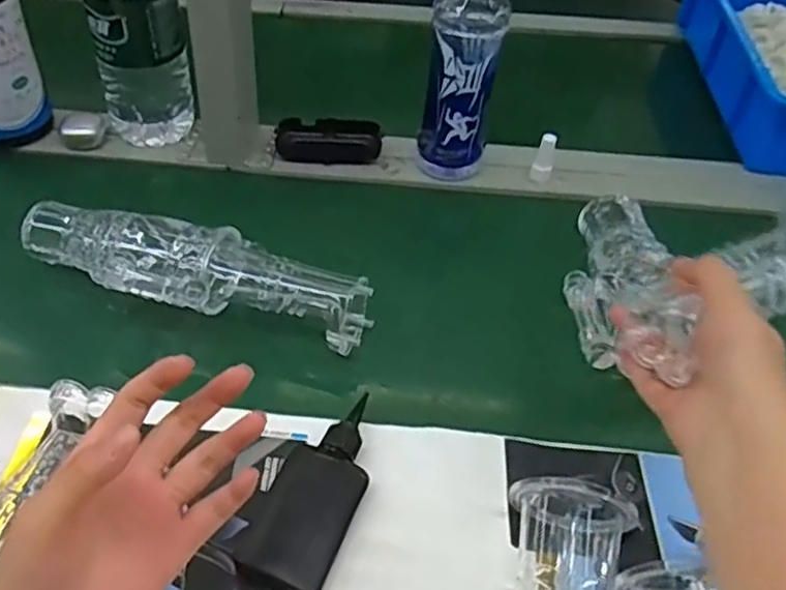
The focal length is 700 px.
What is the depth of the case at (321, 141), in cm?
74.1
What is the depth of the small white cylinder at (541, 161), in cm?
71.0
